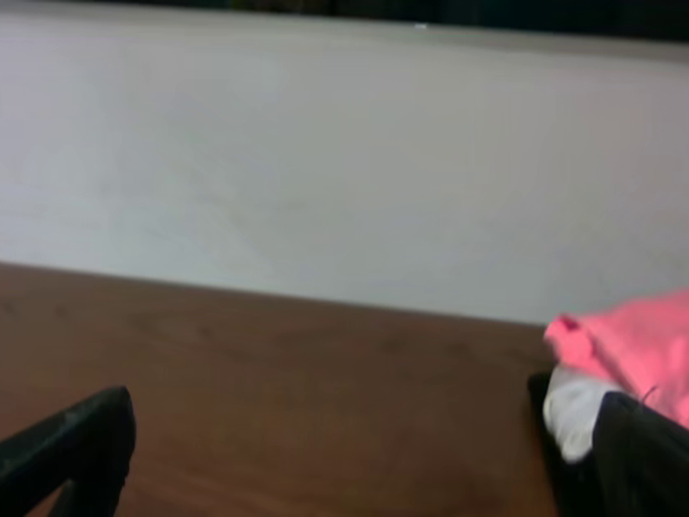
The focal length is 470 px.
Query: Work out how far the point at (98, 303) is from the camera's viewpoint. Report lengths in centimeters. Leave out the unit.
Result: 66.2
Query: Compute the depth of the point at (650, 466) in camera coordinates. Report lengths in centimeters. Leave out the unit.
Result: 7.6
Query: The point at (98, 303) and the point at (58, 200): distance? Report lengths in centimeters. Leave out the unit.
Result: 17.1
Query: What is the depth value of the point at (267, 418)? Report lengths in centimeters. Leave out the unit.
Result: 48.6
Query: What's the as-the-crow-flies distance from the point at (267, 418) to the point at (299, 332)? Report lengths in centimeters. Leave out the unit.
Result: 15.5
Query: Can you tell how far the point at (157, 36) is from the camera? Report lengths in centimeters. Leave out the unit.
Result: 57.8
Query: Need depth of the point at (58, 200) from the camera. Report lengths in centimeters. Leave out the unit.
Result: 69.8
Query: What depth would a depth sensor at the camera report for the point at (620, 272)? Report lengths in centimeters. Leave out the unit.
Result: 61.5
